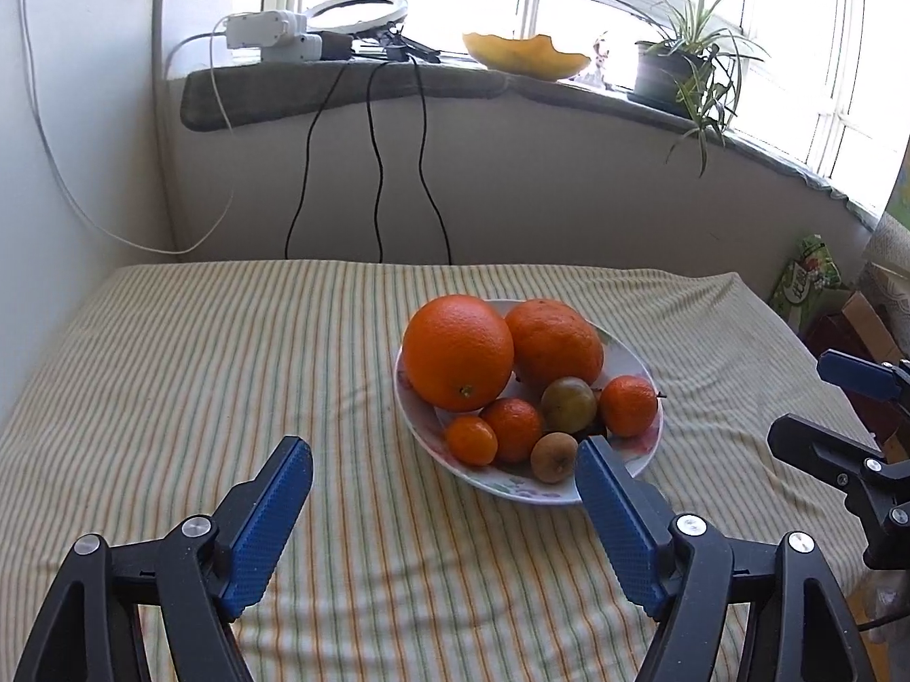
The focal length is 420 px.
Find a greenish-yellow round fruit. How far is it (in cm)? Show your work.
Position in the image: (569, 404)
Edges: (560, 378), (576, 433)
Span in the image = √((576 − 560)² + (433 − 378)²) = 57 px
True span ≈ 3.4 cm
Depth = focal length × true span / span in the image = 420 × 3.4 / 57 = 25.1 cm
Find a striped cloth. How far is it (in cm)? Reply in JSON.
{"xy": [179, 394], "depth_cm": 25.3}
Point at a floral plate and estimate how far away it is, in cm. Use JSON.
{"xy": [644, 442], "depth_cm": 23.1}
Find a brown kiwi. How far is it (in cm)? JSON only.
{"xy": [554, 457], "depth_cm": 20.9}
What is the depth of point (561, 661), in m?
0.148
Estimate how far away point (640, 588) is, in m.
0.063
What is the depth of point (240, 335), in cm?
31.1
